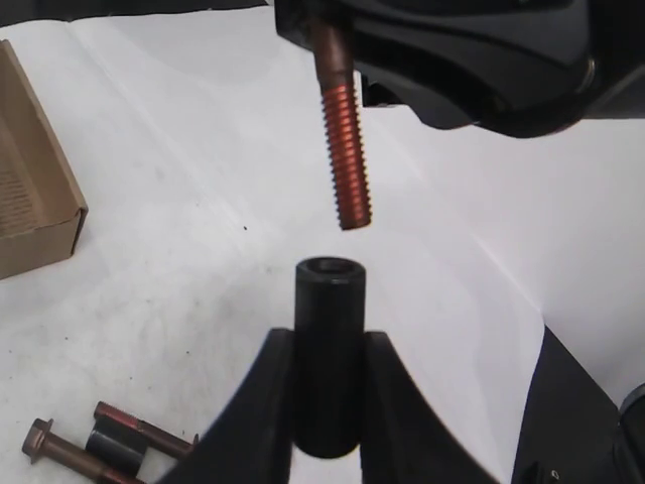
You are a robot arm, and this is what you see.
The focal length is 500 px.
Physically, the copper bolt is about 4.1 cm in length.
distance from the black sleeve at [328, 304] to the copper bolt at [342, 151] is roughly 3.2 cm
